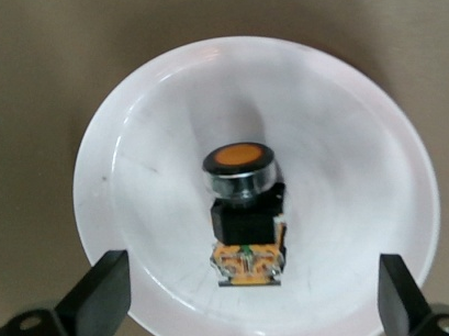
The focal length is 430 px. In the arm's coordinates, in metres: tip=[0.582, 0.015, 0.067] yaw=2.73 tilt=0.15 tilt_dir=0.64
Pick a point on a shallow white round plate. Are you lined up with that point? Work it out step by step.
Shallow white round plate: pixel (141, 130)
Spot straight below the gripper: (267, 222)
Offset right in the picture ≈ -0.067 m
Offset up in the picture ≈ 0.035 m
Picture right, in the arm's axes = (cos(yaw), sin(yaw)) = (cos(2.73), sin(2.73)) = (-0.916, 0.400)
Picture up, in the arm's axes = (-sin(yaw), cos(yaw)) = (-0.400, -0.916)
Move = offset right · picture right + offset up · picture up = -0.067 · (-0.916, 0.400) + 0.035 · (-0.400, -0.916) = (0.047, -0.059) m
New position = tip + move = (0.582, 0.015) + (0.047, -0.059) = (0.629, -0.044) m
Distance to move = √(0.047² + (-0.059)²) = 0.075 m
Lined up (within 0.02 m)? 0.075 ≥ 0.02, so no
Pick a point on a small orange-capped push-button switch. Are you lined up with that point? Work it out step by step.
Small orange-capped push-button switch: pixel (243, 214)
Spot straight below the gripper: (267, 222)
Offset right in the picture ≈ -0.011 m
Offset up in the picture ≈ 0.004 m
Picture right, in the arm's axes = (cos(yaw), sin(yaw)) = (cos(2.73), sin(2.73)) = (-0.916, 0.400)
Picture up, in the arm's axes = (-sin(yaw), cos(yaw)) = (-0.400, -0.916)
Move = offset right · picture right + offset up · picture up = -0.011 · (-0.916, 0.400) + 0.004 · (-0.400, -0.916) = (0.008, -0.008) m
New position = tip + move = (0.582, 0.015) + (0.008, -0.008) = (0.590, 0.007) m
Distance to move = √(0.008² + (-0.008)²) = 0.011 m
Lined up (within 0.02 m)? 0.011 < 0.02, so yes
